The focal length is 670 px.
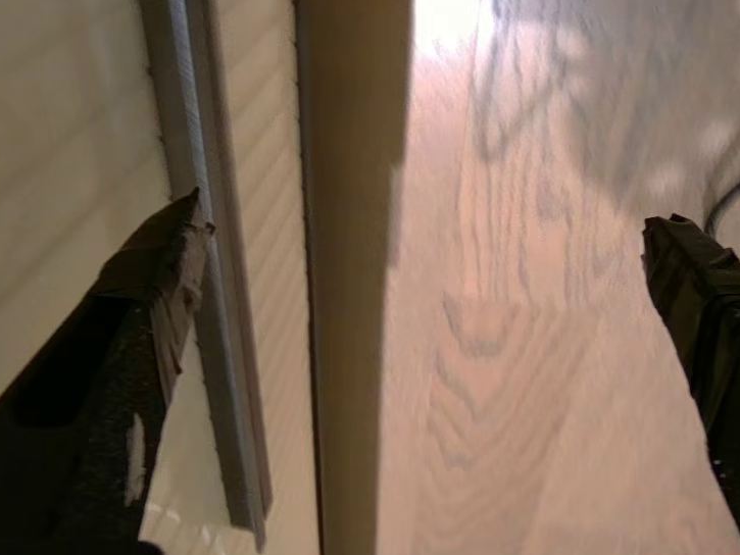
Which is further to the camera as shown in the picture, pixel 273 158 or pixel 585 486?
pixel 585 486

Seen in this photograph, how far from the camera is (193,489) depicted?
286 mm

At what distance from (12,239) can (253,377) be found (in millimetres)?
160

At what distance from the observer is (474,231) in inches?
19.84

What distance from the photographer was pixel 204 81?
20.3 centimetres

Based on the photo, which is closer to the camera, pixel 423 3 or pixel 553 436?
pixel 423 3

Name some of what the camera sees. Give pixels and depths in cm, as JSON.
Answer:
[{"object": "floor", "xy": [531, 342], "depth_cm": 57.6}]

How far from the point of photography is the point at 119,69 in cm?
18.2

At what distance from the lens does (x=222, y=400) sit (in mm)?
283

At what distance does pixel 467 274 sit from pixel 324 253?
0.383 feet

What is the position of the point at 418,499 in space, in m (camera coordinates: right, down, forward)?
(0.057, 0.248, 0.753)

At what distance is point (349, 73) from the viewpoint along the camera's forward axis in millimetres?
445

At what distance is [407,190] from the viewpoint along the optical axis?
0.489m

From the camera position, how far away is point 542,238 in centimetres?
50.0

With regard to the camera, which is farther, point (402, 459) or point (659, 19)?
point (402, 459)

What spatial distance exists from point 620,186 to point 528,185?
0.207ft

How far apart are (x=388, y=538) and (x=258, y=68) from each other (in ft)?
2.195

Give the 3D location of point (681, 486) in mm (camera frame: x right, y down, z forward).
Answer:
(317, 211, 678)
